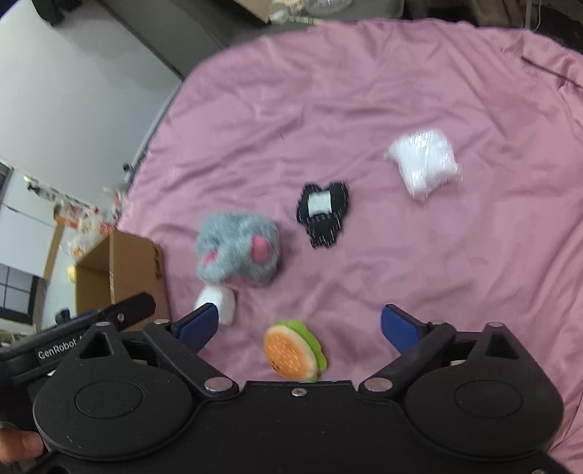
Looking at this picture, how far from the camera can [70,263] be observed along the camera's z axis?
4.898ft

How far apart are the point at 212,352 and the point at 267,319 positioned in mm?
87

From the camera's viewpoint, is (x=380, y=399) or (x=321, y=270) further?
(x=321, y=270)

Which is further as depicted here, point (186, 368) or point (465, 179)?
point (465, 179)

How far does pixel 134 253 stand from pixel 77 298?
15.5 centimetres

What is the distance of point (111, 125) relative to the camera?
1079mm

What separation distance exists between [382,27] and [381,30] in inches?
0.43

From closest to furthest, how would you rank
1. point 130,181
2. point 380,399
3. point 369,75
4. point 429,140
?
point 380,399 < point 429,140 < point 369,75 < point 130,181

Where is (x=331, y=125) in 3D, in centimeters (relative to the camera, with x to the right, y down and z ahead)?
(3.9, -13.8, 30.8)

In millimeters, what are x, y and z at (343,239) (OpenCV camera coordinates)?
(41, -1, 255)

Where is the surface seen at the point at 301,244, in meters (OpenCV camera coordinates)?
(0.002, 0.004, 0.274)

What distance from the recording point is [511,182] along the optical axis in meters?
0.200

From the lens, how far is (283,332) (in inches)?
8.62

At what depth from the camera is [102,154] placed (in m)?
1.083

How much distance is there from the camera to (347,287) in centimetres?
23.9

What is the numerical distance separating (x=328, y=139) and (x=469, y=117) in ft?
0.546

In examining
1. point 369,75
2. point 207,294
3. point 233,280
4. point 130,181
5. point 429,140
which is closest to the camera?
point 429,140

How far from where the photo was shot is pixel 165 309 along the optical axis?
0.335m

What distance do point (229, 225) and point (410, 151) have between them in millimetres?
179

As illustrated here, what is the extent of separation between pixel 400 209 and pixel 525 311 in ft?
0.491

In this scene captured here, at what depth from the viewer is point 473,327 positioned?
183mm

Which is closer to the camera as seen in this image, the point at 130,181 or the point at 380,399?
the point at 380,399

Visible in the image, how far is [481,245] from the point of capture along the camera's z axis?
0.201 metres
